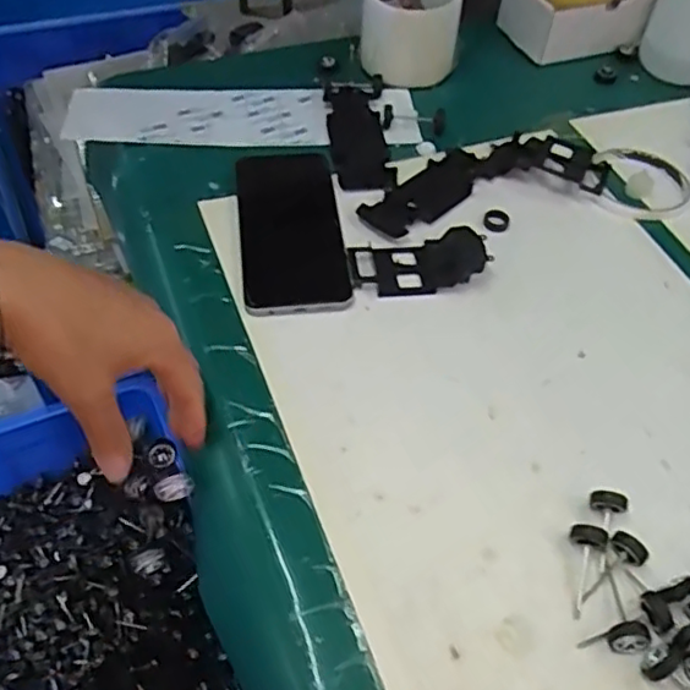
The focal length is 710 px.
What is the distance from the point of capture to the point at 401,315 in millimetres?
483

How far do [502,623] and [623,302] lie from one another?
25.2 cm

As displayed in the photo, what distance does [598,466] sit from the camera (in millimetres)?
417

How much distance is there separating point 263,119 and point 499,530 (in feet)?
1.317

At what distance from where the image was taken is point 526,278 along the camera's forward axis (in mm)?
505

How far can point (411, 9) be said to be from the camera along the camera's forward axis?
2.016 feet

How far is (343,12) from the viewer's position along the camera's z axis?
100.4 cm

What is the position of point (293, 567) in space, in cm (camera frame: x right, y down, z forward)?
(-2.7, 11.7, 37.4)

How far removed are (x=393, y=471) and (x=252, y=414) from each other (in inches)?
3.58

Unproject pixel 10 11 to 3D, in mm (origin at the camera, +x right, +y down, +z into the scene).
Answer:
(-280, -279, 594)

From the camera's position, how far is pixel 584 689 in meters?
0.343

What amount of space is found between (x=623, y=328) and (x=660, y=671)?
0.752ft

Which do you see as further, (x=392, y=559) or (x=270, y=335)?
(x=270, y=335)

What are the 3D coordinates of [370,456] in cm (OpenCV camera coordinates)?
(1.5, 6.6, 41.6)

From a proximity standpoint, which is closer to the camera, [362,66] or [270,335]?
[270,335]

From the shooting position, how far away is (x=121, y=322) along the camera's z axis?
1.118ft

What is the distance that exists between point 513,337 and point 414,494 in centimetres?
13.7

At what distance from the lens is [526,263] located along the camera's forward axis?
51.4 centimetres

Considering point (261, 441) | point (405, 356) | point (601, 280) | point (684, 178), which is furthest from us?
point (684, 178)

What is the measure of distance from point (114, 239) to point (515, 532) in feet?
1.932

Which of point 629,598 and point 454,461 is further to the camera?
point 454,461

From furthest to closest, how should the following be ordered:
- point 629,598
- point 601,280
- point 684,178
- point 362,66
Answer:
point 362,66 → point 684,178 → point 601,280 → point 629,598

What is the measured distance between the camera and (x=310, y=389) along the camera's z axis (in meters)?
0.440
